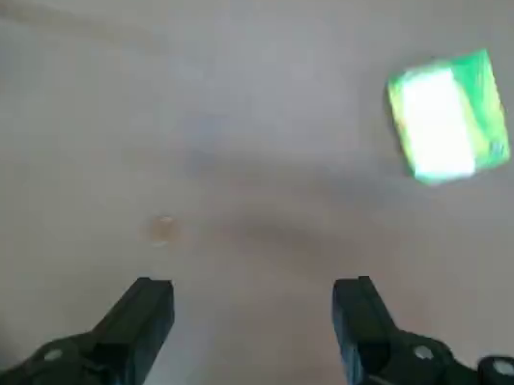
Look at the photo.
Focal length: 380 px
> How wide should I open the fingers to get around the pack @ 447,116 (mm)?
123
